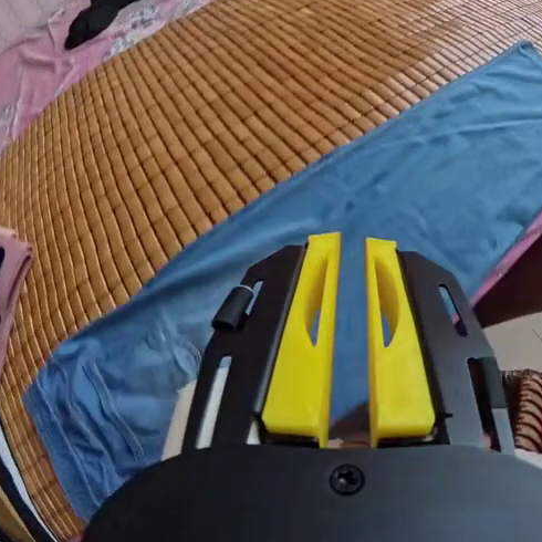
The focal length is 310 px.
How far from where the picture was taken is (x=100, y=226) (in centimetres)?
52.2

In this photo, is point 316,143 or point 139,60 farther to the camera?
point 139,60

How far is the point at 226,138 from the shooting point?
51.8 centimetres

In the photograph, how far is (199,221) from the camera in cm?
46.7

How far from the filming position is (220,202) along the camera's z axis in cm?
47.0

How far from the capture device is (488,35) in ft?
1.560

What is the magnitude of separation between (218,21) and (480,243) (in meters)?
0.838

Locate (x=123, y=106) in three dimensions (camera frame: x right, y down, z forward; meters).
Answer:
(-0.357, -0.350, 0.624)

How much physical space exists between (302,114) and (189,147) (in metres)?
0.209

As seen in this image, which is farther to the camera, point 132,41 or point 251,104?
point 132,41

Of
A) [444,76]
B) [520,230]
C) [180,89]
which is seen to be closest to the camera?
[520,230]

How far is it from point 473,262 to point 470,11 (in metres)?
0.739

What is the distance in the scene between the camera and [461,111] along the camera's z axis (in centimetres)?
41.7

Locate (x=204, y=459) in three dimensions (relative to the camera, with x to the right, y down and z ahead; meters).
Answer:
(-0.015, 0.037, 0.057)

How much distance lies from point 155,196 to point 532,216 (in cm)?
60.5

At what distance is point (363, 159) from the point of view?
1.396ft

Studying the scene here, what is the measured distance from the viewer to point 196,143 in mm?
530

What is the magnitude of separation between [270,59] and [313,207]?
0.399 metres

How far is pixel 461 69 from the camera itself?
0.457 m

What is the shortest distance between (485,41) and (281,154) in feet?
1.883

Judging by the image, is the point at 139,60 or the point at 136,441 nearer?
the point at 136,441

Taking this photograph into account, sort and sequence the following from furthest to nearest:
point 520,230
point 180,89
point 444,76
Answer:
point 180,89, point 444,76, point 520,230

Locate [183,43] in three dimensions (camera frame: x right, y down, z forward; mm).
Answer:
(-264, -562, 670)
